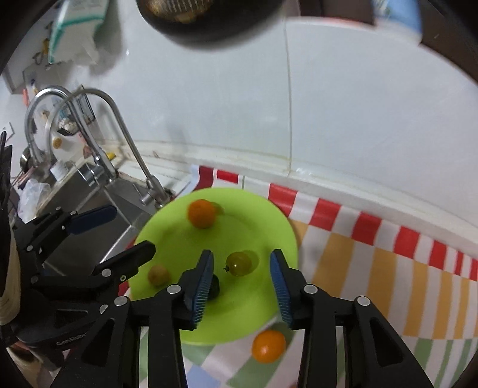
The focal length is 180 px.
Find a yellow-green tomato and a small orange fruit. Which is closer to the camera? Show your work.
Yellow-green tomato: at (238, 261), depth ≈ 18.8 cm
Small orange fruit: at (269, 344), depth ≈ 12.7 cm
Compare the depths: 12.7 < 18.8
Closer to the camera: small orange fruit
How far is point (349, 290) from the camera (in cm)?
16.9
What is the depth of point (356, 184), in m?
0.210
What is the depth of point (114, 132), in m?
0.445
